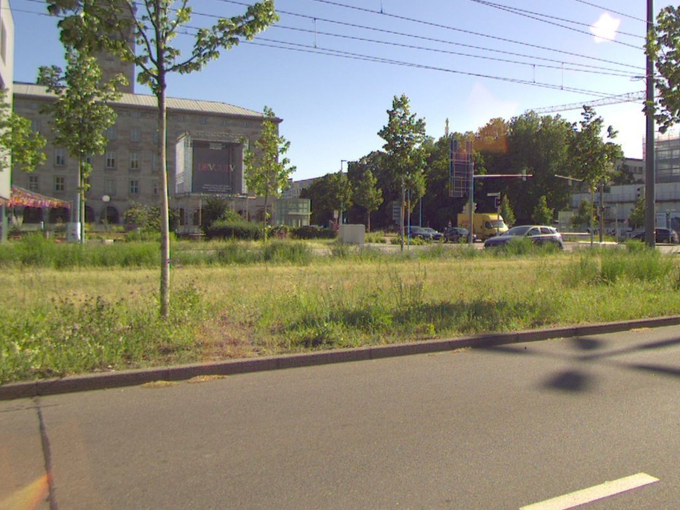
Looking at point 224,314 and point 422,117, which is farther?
point 422,117

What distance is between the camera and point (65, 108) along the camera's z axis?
16.4 metres

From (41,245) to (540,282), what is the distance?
36.8ft

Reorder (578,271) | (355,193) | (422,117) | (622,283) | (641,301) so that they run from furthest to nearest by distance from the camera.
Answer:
1. (355,193)
2. (422,117)
3. (578,271)
4. (622,283)
5. (641,301)

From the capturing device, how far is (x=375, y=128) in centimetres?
2206

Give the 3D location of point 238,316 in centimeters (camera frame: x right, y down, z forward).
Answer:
(-117, 67, 747)

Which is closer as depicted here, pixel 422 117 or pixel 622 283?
pixel 622 283

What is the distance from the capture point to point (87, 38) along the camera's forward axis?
23.9 feet

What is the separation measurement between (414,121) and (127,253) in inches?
405

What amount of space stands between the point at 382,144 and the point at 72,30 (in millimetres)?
15711

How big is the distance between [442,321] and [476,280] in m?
4.09

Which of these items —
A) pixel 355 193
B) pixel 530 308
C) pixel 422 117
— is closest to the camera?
pixel 530 308

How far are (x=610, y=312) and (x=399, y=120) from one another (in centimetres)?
1389

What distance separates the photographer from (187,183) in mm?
57594

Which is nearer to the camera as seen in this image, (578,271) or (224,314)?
(224,314)

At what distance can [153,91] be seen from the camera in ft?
23.6

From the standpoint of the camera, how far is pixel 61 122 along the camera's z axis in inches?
652

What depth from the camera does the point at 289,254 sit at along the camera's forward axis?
18216 mm

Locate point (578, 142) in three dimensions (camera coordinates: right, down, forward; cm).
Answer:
(1037, -470, 2645)

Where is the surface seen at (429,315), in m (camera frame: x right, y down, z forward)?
(1.19, 0.76, 8.28)

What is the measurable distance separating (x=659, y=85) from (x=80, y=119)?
553 inches

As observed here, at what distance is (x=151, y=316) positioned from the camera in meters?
7.05

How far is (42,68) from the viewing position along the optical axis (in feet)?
53.8
